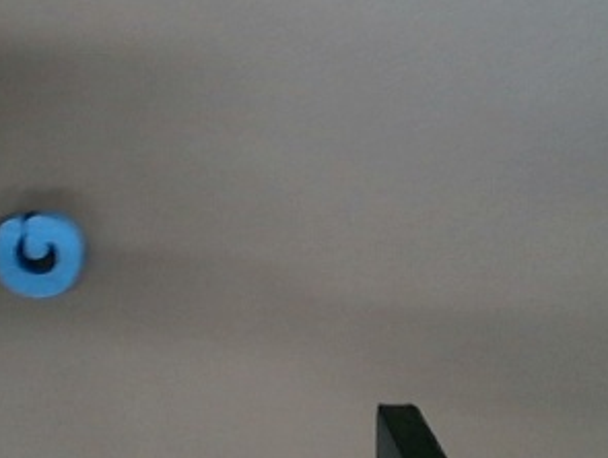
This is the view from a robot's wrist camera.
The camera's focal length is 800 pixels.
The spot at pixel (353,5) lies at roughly 27.0 cm from the camera.
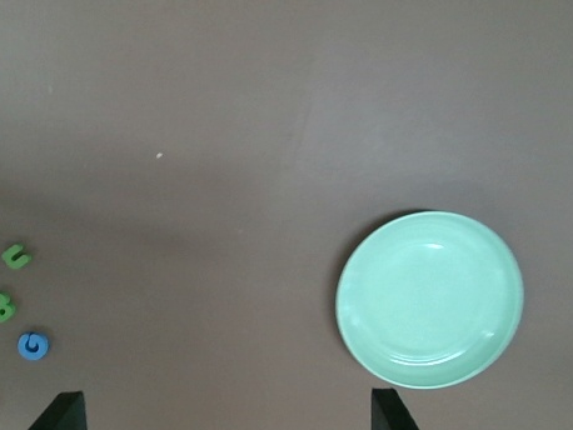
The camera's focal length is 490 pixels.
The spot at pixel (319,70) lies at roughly 50.7 cm from the camera.
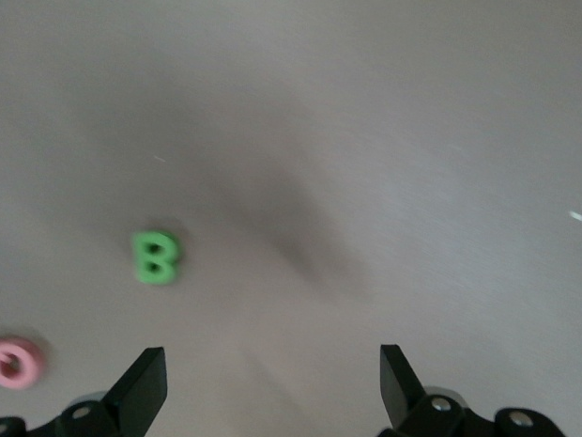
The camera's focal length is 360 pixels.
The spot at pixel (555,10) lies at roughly 18.9 cm from the camera.
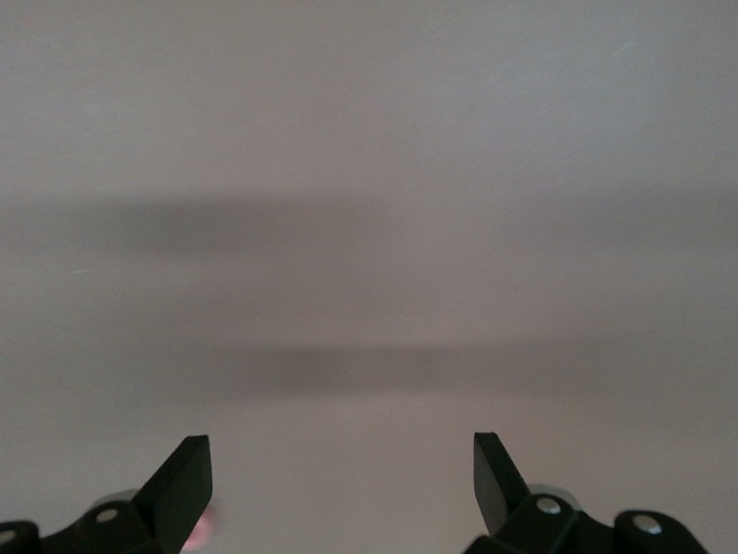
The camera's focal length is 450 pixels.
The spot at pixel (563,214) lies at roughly 23.9 cm from the camera.
